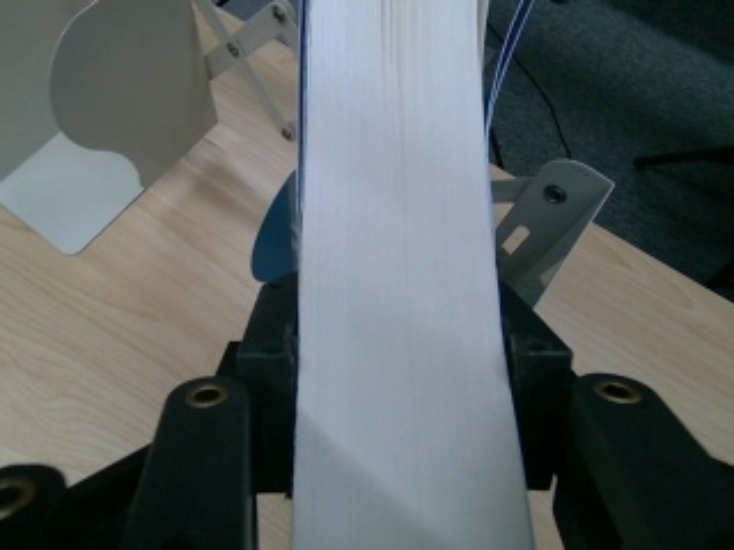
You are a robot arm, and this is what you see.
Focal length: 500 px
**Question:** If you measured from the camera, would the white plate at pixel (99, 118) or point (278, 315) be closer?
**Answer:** Point (278, 315)

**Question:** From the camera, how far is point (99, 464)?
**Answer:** 0.288m

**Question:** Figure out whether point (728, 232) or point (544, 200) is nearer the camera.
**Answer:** Point (544, 200)

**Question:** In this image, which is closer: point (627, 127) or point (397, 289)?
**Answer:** Point (397, 289)

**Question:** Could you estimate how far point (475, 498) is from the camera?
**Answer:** 0.070m

